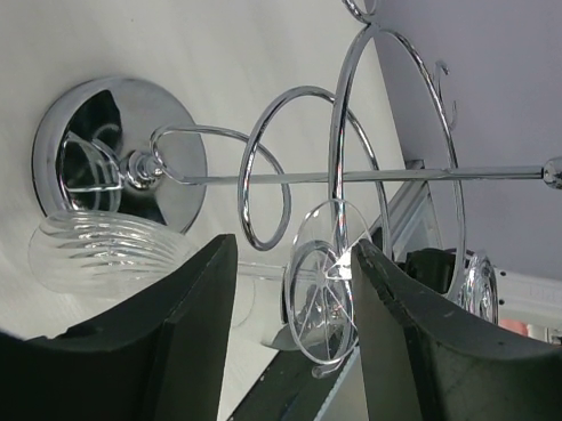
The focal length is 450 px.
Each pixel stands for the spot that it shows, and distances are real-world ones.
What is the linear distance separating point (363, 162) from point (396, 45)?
0.216 metres

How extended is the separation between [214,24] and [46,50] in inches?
6.86

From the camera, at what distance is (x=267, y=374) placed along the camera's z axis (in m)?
0.499

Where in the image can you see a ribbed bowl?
[101, 249]

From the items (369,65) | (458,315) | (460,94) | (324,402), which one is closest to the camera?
(458,315)

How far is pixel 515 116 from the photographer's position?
71.3 cm

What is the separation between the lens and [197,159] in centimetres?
40.0

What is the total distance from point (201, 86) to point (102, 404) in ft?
1.306

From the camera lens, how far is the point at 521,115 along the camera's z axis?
0.707 meters

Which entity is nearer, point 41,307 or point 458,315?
point 458,315

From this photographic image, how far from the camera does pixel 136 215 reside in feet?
1.144

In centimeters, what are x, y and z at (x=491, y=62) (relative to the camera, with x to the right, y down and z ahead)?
(33.4, -23.6, 68.8)

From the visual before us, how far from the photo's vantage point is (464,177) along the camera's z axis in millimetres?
202

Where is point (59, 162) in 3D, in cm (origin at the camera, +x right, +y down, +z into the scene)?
(-15.0, -3.3, 30.2)

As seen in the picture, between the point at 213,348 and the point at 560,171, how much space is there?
153 mm

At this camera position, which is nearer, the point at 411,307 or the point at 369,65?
the point at 411,307

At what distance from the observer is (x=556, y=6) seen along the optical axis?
0.604m

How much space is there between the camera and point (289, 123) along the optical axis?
1.748 feet
